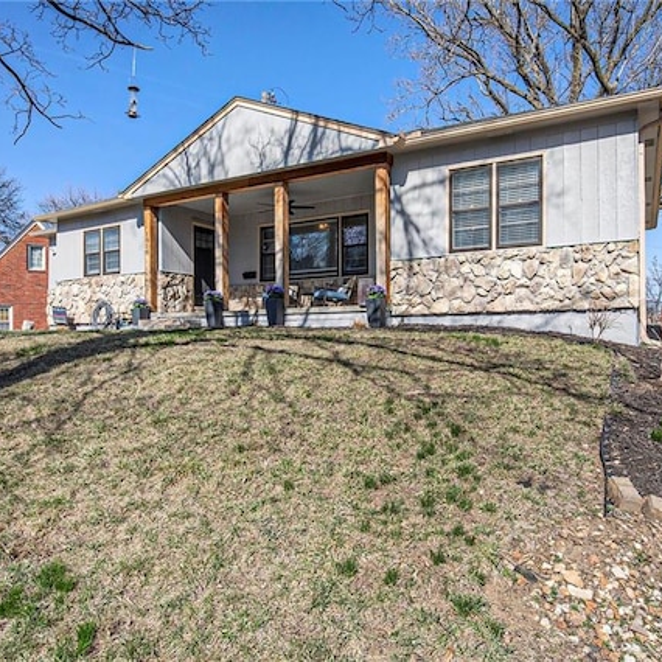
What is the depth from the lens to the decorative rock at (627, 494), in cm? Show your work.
Edge pixels: (611, 476), (638, 513)
Real size parallel to the image plane: about 28.3 cm
Size in the image = sqrt((638 - 611)^2 + (513 - 476)^2) = 46 px
Focal length: about 530 px
Depth = focal length * real size / size in the image = 530 * 28.3 / 46 = 326.1 cm
